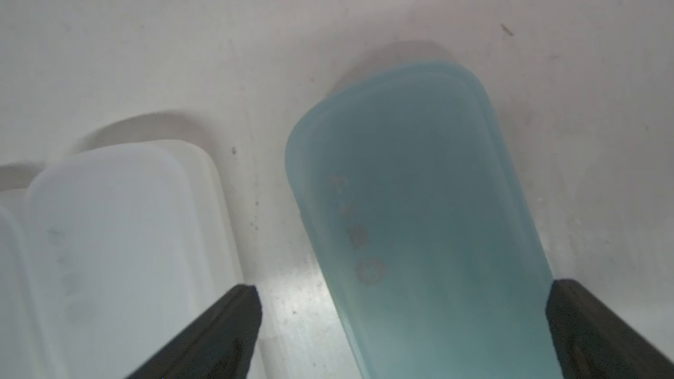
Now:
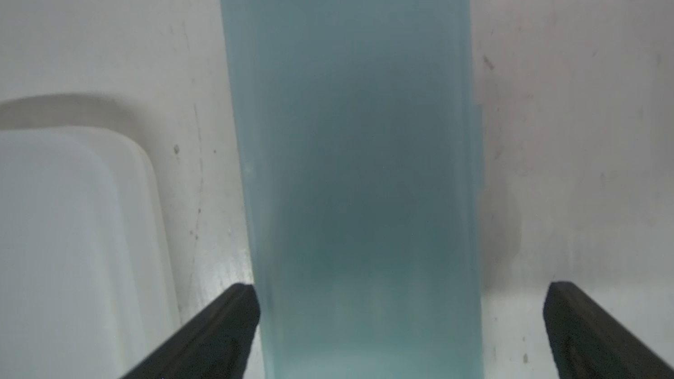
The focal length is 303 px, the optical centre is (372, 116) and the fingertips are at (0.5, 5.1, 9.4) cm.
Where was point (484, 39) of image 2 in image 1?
[500, 7]
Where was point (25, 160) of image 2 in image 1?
[121, 170]
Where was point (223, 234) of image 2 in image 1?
[278, 223]
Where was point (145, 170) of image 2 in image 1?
[210, 170]
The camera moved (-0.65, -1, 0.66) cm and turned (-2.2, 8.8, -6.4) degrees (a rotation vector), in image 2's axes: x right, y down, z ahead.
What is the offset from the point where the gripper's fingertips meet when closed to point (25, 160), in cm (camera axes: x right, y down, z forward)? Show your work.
Match in image 1: (121, 170)
Lens distortion: small
With the camera's turn undone = (121, 170) rotated by (2.2, -8.8, 6.4) degrees = (27, 130)
Shift in y = 130 − 160 = -30 px
Pixels from centre = 130 − 116 = 14 px
Depth = (focal length × move down − pixels from centre × move ahead) ÷ shift = (303 × (-1) − 14 × 0.66) ÷ (-30) = (-303 − 9.24) ÷ (-30) = -312.24 ÷ (-30) = 10.4 cm
Right of the camera = (x − centre x) × depth ÷ focal length = (25 − 372) × 10.4 ÷ 303 = -11.9 cm
Down from the camera = (y − centre y) × depth ÷ focal length = (160 − 116) × 10.4 ÷ 303 = 1.5 cm
From the fingertips = (right, down, depth) − fingertips = (-11.9, 1.5, 10.4) − (0.5, 5.1, 9.4) = (-12.4, -3.6, 1.0) cm
Would the fingertips close on that exact spot? no
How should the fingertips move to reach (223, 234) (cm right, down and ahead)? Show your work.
Match in image 1: (278, 223)
Lens distortion: small
With the camera's turn undone = (278, 223) rotated by (2.2, -8.8, 6.4) degrees = (214, 202)
Shift in y = 202 − 234 = -32 px
Pixels from centre = 202 − 116 = 86 px
Depth = (focal length × move down − pixels from centre × move ahead) ÷ shift = (303 × (-1) − 86 × 0.66) ÷ (-32) = (-303 − 56.76) ÷ (-32) = -359.76 ÷ (-32) = 11.2 cm
Right of the camera ≈ -5.6 cm
Down from the camera ≈ 4.1 cm
From the fingertips = (right, down, depth) − fingertips = (-5.6, 4.1, 11.2) − (0.5, 5.1, 9.4) = (-6.1, -1.0, 1.8) cm
Would the fingertips close on that exact spot? no
